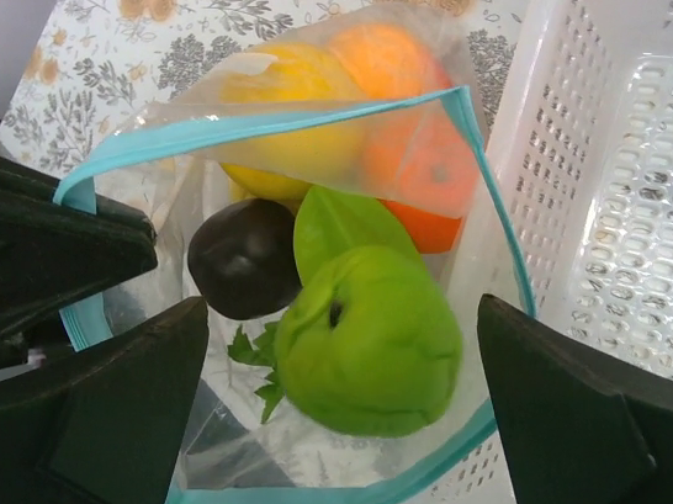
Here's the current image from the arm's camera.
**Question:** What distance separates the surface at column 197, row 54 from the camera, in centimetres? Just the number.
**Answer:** 42.8

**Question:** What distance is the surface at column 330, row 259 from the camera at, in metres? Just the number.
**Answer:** 0.216

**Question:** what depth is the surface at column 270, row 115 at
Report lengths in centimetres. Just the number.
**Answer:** 11.8

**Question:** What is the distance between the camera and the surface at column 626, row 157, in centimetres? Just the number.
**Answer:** 26.8

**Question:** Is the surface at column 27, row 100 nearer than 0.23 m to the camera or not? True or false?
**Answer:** False

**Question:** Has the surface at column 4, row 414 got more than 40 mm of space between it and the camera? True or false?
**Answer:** True

